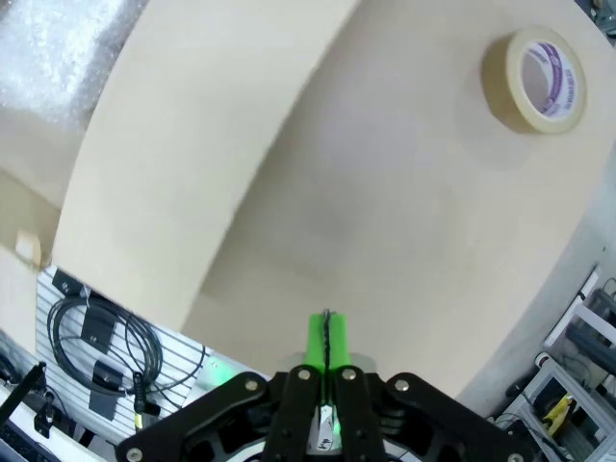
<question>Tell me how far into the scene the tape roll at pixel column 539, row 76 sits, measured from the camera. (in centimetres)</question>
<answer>Maybe 28 cm.</answer>
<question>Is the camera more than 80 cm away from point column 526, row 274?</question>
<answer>No</answer>
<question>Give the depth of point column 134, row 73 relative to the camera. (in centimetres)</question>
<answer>Roughly 19 cm from the viewpoint.</answer>
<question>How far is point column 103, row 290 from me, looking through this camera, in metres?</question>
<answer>It's 0.24 m away.</answer>
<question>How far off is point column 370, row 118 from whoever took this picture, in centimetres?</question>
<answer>Depth: 30 cm.</answer>
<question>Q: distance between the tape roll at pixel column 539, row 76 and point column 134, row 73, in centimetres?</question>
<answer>Close to 38 cm.</answer>
